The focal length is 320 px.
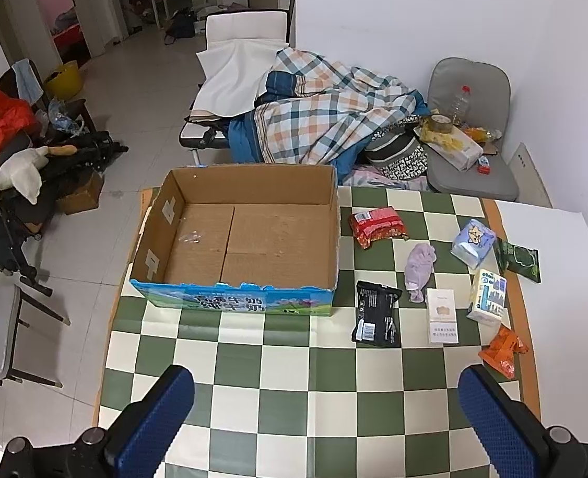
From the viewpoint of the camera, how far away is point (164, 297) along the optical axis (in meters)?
0.501

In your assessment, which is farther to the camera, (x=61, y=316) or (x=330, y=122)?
(x=61, y=316)

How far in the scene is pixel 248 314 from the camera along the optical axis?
1.771ft

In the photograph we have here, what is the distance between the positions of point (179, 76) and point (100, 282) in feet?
6.523

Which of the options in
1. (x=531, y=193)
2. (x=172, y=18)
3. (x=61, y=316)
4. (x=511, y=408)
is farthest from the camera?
(x=172, y=18)

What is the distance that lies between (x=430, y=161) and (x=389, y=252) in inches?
28.42

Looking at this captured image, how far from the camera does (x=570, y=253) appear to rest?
1.885 ft

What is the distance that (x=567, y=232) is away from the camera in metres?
0.608

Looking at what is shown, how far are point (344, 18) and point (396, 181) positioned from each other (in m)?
0.688

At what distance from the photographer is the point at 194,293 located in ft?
1.562

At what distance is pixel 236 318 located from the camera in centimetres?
53.6

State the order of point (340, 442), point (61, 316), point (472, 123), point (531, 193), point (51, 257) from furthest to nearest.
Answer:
point (51, 257) → point (61, 316) → point (472, 123) → point (531, 193) → point (340, 442)

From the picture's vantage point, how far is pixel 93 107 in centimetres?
240.3

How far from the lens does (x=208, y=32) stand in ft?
4.040

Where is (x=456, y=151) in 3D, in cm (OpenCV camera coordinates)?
(60.3, -34.8, 106.9)

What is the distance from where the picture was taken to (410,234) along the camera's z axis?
614 mm

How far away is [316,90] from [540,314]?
104.4cm

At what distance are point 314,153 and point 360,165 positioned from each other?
8.22 inches

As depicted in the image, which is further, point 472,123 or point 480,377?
point 472,123

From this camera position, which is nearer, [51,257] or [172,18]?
[51,257]

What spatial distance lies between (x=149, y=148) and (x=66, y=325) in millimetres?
1208

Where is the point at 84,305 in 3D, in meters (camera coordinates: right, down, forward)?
(-1.058, 0.295, 1.332)

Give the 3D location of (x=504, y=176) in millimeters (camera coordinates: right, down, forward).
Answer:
(853, -283, 1094)
